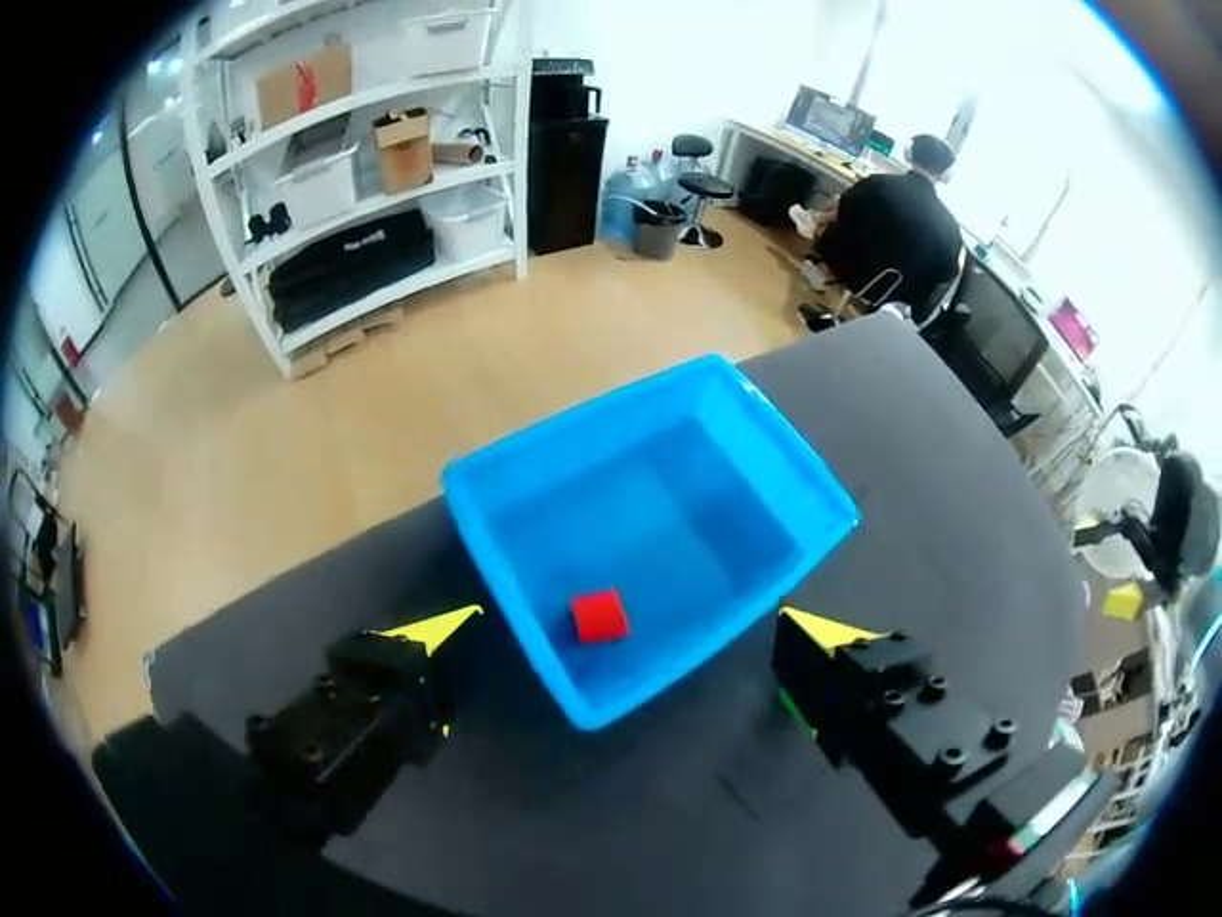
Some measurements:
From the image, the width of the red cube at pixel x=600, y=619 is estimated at 2.9cm.
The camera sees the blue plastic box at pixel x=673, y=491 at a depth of 31.3cm.
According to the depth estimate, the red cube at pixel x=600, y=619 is 22.5cm from the camera.
